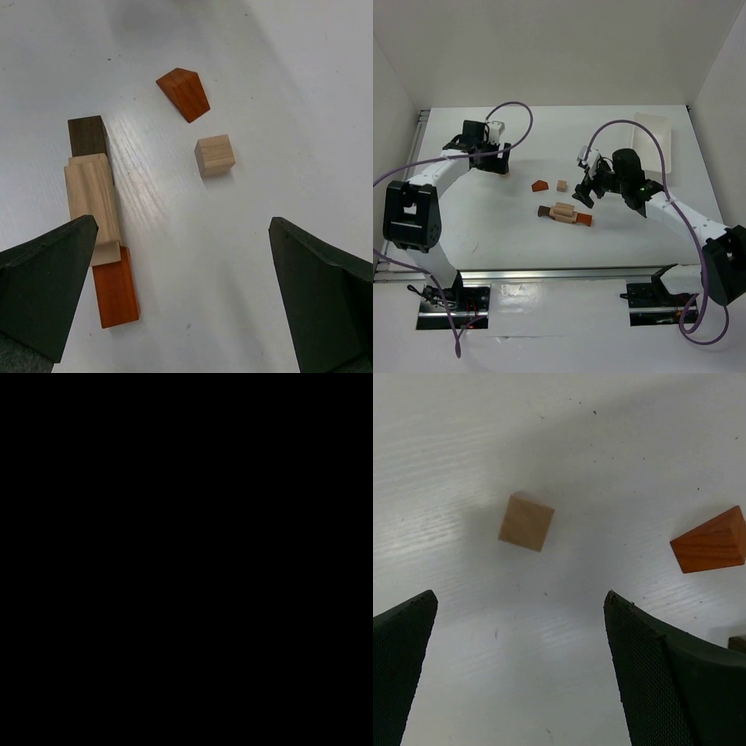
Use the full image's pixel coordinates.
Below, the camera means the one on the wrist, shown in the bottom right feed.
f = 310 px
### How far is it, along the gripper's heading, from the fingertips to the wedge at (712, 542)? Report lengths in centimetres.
6.6 centimetres

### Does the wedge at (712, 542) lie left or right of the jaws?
Right

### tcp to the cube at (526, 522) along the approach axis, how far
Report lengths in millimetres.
59 millimetres

